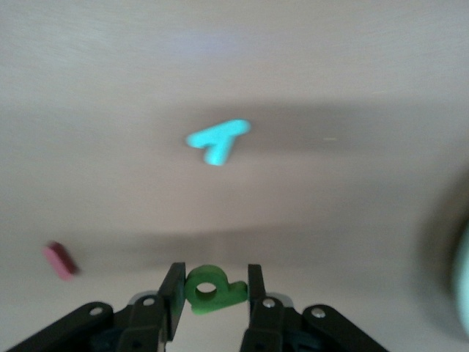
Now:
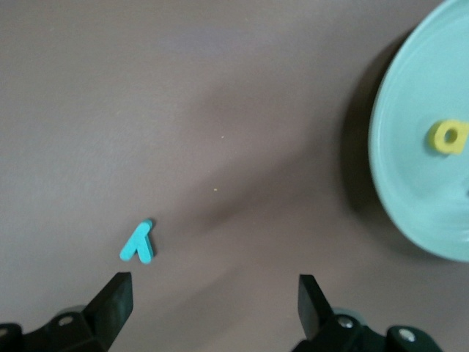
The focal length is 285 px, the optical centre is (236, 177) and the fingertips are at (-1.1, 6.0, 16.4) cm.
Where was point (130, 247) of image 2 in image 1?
[205, 137]
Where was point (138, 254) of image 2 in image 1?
[211, 150]
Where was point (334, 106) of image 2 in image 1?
out of view
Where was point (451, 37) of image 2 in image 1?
out of view
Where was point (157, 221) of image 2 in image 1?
[254, 130]
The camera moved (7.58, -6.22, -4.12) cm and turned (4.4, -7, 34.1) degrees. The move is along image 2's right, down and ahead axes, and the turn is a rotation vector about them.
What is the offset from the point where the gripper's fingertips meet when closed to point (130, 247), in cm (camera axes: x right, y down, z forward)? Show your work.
In image 1: (205, 137)
Lens distortion: small
Without the rotation = (205, 137) rotated by (-4.4, 7, -34.1) degrees = (228, 172)
Shift in x = 228 - 130 = 98 px
Pixels from centre = 228 - 236 = -8 px
Depth = (focal length * move right - pixels from centre * move ahead) / shift = (285 * 7.58 - (-8) * (-4.12)) / 98 = (2160.3 - 32.96) / 98 = 2127.34 / 98 = 21.7 cm
Right of the camera = (x - centre x) * depth / focal length = (130 - 236) * 21.7 / 285 = -8.1 cm
Down from the camera = (y - centre y) * depth / focal length = (247 - 177) * 21.7 / 285 = 5.3 cm
From the fingertips = (right, down, depth) - fingertips = (-8.1, 5.3, 21.7) - (-1.1, 6.0, 16.4) = (-7.0, -0.7, 5.3) cm
Would closing now pinch that exact spot? no
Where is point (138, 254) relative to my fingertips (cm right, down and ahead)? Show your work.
In image 1: (211, 150)
Lens distortion: small
Without the rotation = (211, 150) rotated by (-4.4, 7, -34.1) degrees = (239, 179)
Shift in x = 239 - 138 = 101 px
Pixels from centre = 239 - 236 = 3 px
Depth = (focal length * move right - pixels from centre * move ahead) / shift = (285 * 7.58 - 3 * (-4.12)) / 101 = (2160.3 - (-12.36)) / 101 = 2172.66 / 101 = 21.5 cm
Right of the camera = (x - centre x) * depth / focal length = (138 - 236) * 21.5 / 285 = -7.4 cm
Down from the camera = (y - centre y) * depth / focal length = (254 - 177) * 21.5 / 285 = 5.8 cm
From the fingertips = (right, down, depth) - fingertips = (-7.4, 5.8, 21.5) - (-1.1, 6.0, 16.4) = (-6.3, -0.2, 5.1) cm
Would closing now pinch that exact spot? no
